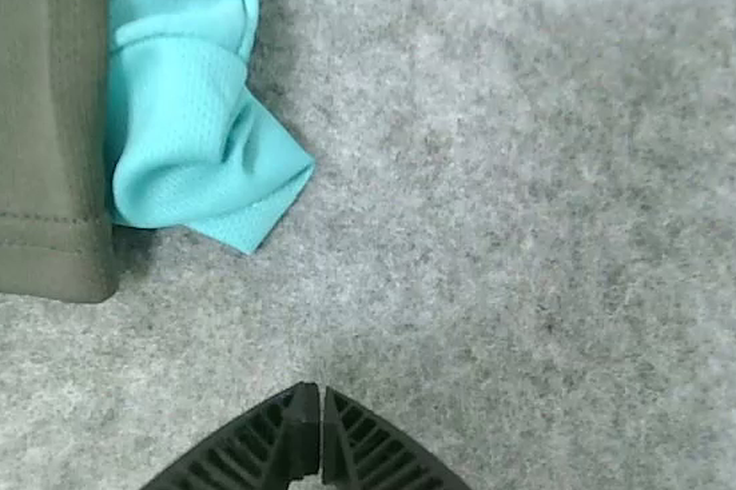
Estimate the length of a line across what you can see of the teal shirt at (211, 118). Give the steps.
Actual span ≈ 3.4 cm
Endpoints: (104, 118), (274, 118)
Span in the image = 274 - 104 = 170 px
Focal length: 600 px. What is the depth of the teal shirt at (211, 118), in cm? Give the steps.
Distance = focal length · actual span / span in the image = 600 · 3.4 / 170 = 12.0 cm
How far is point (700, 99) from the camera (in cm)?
14.4
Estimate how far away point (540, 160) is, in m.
0.143
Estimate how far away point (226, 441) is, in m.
0.106
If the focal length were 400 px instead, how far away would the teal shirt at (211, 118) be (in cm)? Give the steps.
Distance = focal length · actual span / span in the image = 400 · 3.4 / 170 = 8.0 cm
